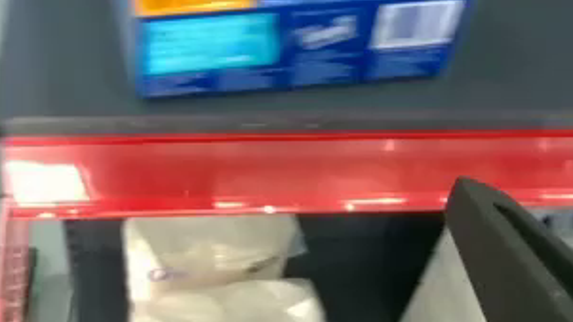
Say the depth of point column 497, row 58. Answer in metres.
0.36 meters
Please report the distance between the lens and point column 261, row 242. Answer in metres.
0.59 meters
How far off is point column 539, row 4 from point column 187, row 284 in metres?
0.34 meters
